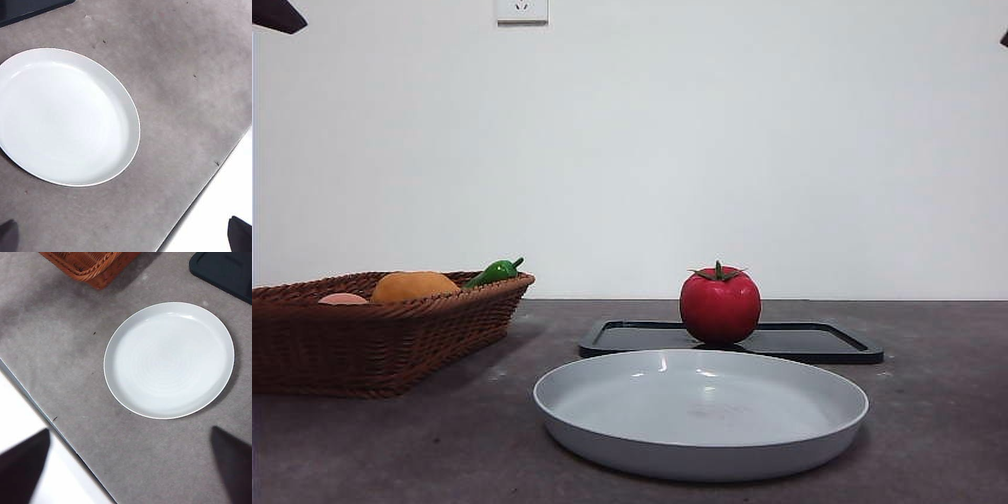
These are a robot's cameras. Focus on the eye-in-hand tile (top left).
Should the end effector go left or right so it's aligned with the plate at pixel column 62, row 116? Reply in plain English.

To bring the tool in line with the plate at pixel column 62, row 116, nudge it left.

If the hand keeps moving straight where it points, how far until the fingertips are level with the plate at pixel column 62, row 116? Reply in plain English.

Looking down the gripper's axis, the fingertips are behind the plate at pixel column 62, row 116 by 0.279 m.

